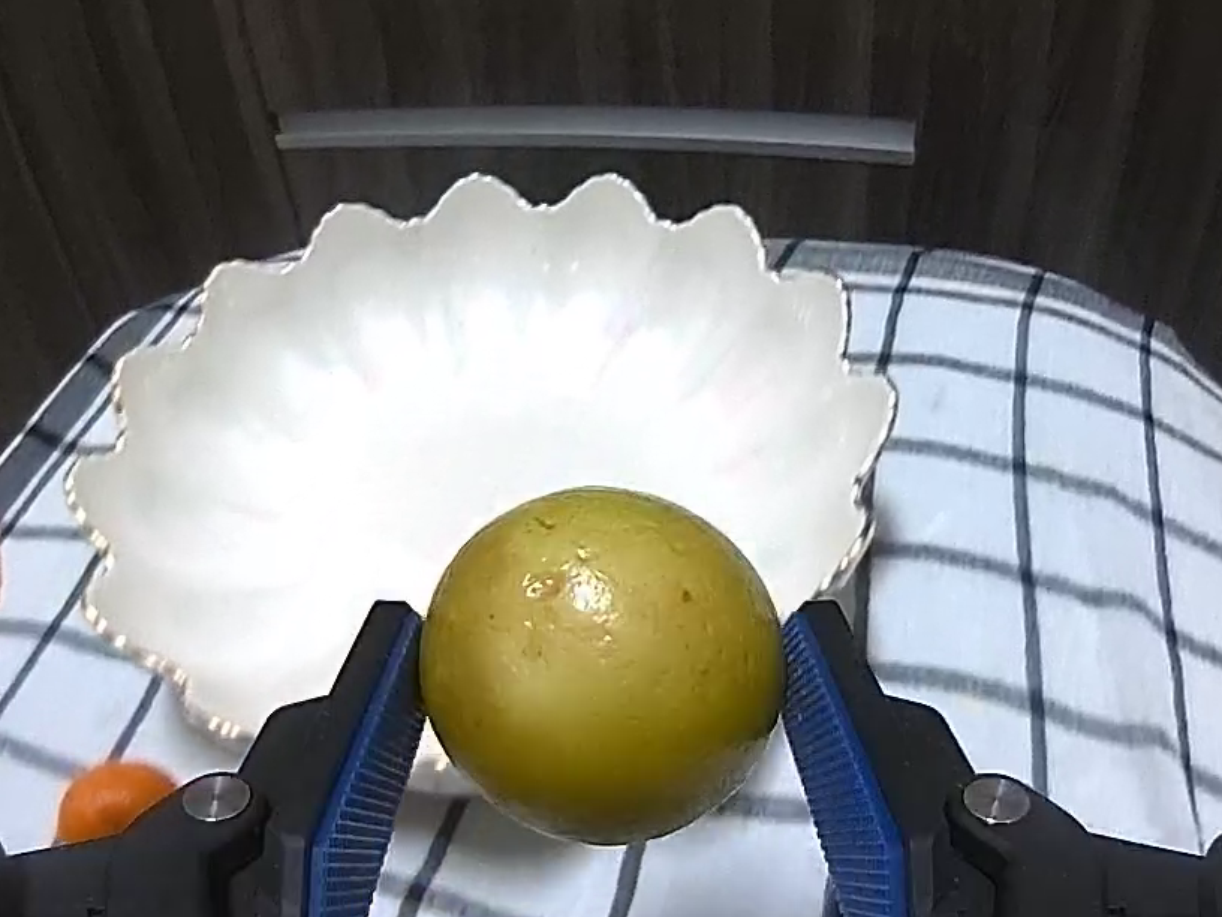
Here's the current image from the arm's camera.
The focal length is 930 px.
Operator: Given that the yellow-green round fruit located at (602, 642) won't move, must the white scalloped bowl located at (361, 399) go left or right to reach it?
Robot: right
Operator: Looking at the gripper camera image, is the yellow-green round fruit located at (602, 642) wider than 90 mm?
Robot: no
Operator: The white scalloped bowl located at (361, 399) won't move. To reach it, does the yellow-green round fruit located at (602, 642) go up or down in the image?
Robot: up
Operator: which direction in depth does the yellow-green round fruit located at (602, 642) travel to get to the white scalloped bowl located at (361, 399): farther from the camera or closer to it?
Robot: farther
